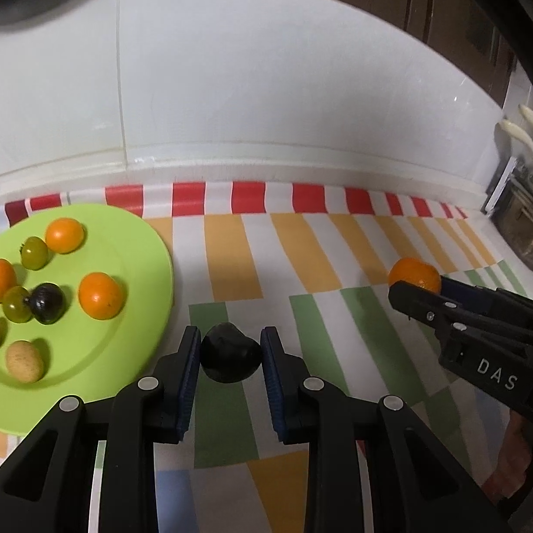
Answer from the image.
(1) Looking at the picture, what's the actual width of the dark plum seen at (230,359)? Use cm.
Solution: 2.7cm
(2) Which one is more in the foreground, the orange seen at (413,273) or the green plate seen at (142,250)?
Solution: the orange
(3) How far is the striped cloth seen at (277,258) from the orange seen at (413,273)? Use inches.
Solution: 4.8in
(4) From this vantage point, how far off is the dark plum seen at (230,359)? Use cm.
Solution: 10.9cm
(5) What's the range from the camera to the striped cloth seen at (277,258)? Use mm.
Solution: 237mm
